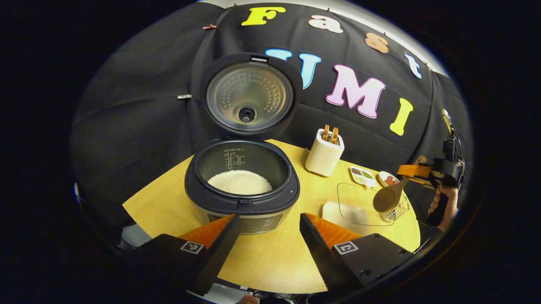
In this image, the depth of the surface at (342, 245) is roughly 6.3cm.
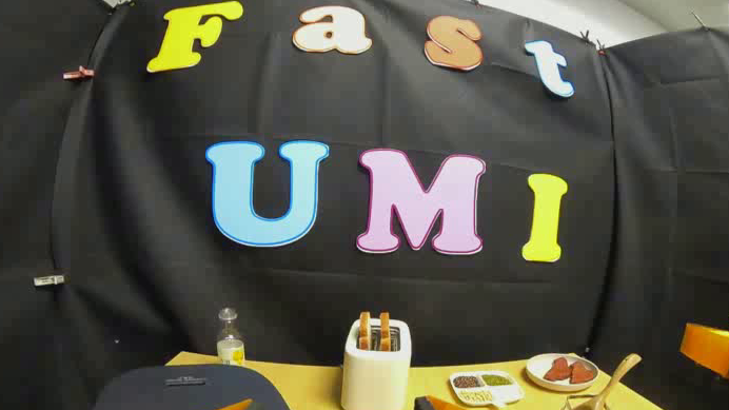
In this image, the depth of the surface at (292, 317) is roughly 80.1cm.
